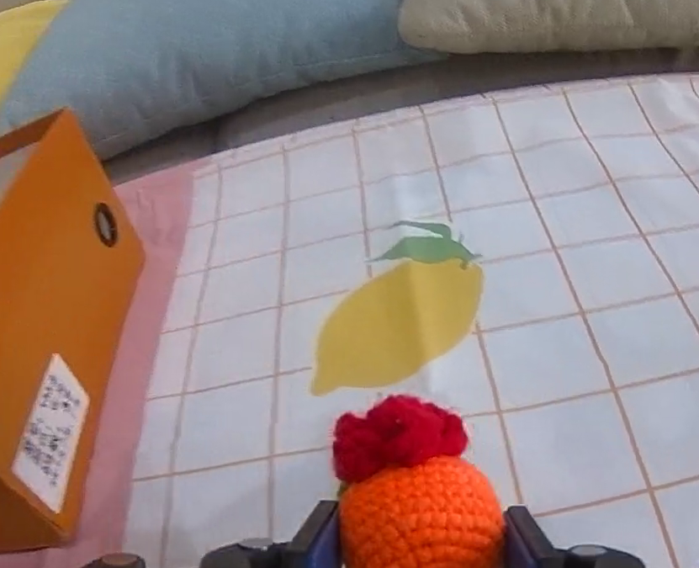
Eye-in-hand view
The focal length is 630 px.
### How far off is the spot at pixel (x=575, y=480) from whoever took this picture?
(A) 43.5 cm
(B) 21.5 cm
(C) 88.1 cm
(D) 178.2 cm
B

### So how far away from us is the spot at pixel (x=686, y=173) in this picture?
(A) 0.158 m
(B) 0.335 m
B

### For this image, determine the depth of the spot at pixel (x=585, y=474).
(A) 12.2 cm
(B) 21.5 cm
B

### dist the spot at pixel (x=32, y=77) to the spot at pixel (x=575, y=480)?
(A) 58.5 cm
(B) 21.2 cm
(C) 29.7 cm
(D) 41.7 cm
A

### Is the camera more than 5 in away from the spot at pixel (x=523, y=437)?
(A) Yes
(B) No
A

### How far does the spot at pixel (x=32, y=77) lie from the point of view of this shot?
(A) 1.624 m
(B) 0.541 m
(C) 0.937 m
B

